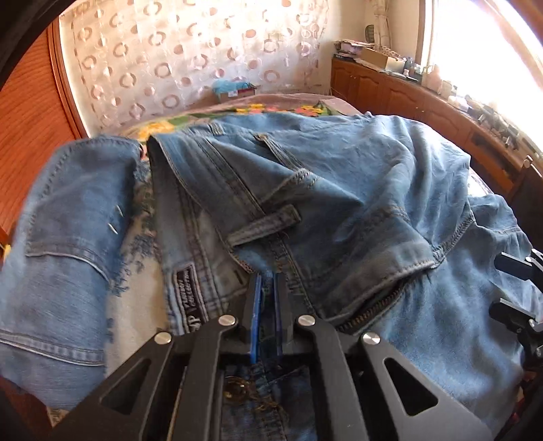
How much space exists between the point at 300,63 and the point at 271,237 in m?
2.052

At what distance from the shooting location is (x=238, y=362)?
63mm

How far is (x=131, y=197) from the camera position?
176 millimetres

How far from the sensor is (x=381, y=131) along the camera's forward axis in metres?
0.213

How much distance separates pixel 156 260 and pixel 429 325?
200 mm

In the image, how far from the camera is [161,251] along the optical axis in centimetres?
14.7

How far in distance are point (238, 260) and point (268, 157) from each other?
0.339ft

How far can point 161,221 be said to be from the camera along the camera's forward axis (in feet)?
0.533

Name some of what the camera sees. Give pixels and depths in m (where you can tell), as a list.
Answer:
- floral bedspread (136,299): 0.125 m
- zipper (370,310): 0.099 m
- brass button (238,390): 0.083 m
- waistband (288,271)

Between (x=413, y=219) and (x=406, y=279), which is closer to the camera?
(x=406, y=279)

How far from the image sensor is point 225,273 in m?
0.131

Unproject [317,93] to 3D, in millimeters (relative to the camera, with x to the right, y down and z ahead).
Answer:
(483, -1343, 1790)

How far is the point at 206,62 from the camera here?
1303 mm

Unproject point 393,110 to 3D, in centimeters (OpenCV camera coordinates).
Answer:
(93.5, -86.8, 120.3)

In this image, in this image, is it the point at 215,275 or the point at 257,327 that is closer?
the point at 257,327

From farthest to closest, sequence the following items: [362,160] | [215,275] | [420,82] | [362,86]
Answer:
[362,86], [420,82], [362,160], [215,275]

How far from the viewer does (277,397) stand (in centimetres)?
8.3

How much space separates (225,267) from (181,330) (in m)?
0.052
